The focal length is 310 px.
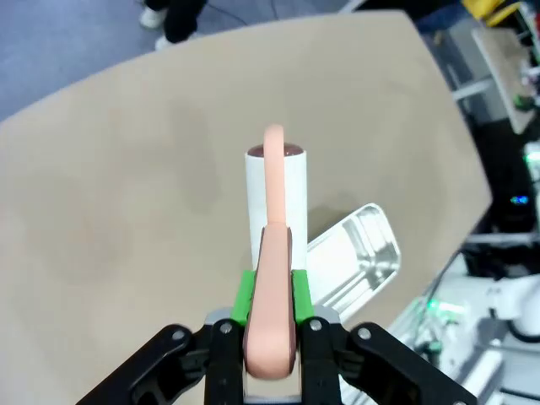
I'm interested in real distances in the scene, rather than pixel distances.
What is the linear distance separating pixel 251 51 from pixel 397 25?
0.45 m

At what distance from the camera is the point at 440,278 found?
0.79 m

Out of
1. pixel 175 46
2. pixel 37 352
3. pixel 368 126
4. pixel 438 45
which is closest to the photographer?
pixel 37 352

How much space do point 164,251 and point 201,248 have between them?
0.159 ft

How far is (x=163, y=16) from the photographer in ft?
3.81

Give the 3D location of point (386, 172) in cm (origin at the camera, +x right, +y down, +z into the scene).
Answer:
(22.0, -6.6, 54.7)

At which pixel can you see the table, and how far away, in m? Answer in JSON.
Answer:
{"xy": [126, 193], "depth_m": 0.365}

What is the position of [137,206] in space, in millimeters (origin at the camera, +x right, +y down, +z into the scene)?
(-169, -1, 369)

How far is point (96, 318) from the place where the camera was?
331 mm

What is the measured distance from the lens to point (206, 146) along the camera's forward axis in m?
0.41

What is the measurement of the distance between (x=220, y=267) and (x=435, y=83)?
2.269 ft

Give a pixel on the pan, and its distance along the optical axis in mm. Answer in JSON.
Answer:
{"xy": [354, 256], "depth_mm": 496}

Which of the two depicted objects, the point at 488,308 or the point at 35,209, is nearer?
the point at 35,209

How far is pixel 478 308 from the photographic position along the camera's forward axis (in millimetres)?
668

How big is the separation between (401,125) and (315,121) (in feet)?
0.71

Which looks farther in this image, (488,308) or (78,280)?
(488,308)

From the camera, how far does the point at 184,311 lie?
37.8cm

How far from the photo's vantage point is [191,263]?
391 mm

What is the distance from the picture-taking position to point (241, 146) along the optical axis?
436 millimetres
